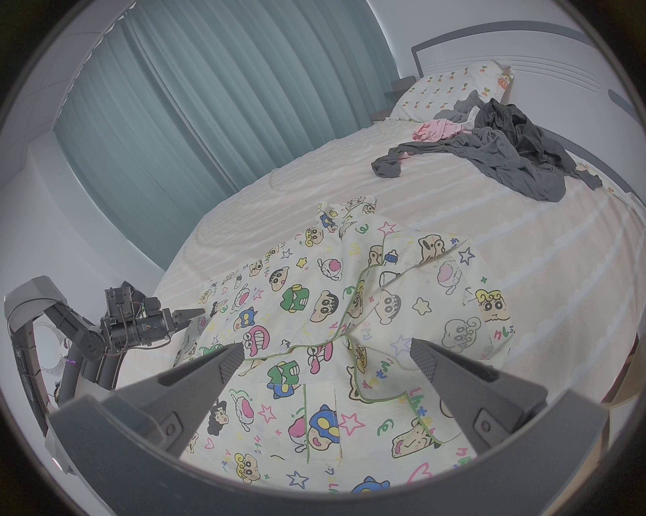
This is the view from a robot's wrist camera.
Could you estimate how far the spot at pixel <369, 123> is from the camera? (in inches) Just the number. 49.5
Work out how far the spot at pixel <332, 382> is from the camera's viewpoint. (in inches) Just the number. 6.6
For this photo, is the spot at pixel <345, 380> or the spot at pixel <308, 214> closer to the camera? spot at pixel <345, 380>
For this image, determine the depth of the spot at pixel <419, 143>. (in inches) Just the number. 16.6
